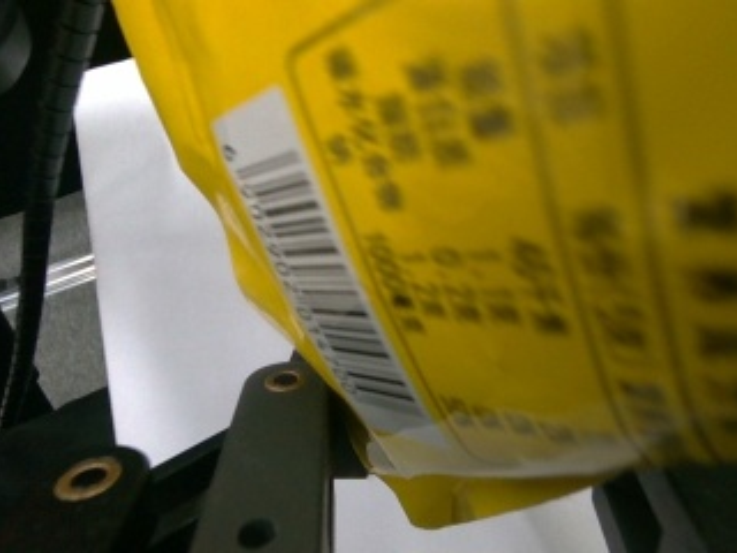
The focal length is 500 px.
Calculate the distance from the spot at pixel (x=162, y=337) to the spot at pixel (x=5, y=164). Answer in cm. A rough figure will do.
106 centimeters.
How far does the spot at pixel (x=289, y=480) sit from the spot at pixel (x=86, y=293)? Answer in cm. A rough figure will do.
119 centimeters.
Range to the spot at pixel (x=86, y=293)? Answer in cm. A rough figure will do.
110 centimeters.
Please give distance of the spot at pixel (x=261, y=471) from the spot at pixel (x=90, y=116). Answer in cm. A rough figure will do.
31 centimeters.
Order the spot at pixel (x=5, y=164) and the spot at pixel (x=90, y=116) by distance to the camera: which is closest?
The spot at pixel (x=90, y=116).
How far from the camera would you say the spot at pixel (x=289, y=480) is? Answer in cm. A rough figure will do.
6 centimeters.
What distance separates the spot at pixel (x=141, y=379) from the camera? Answer in cm. A rough figure will do.
19 centimeters.
Compared with the spot at pixel (x=162, y=337), is the spot at pixel (x=261, y=471) closer to the camera? (yes/no)
Yes.
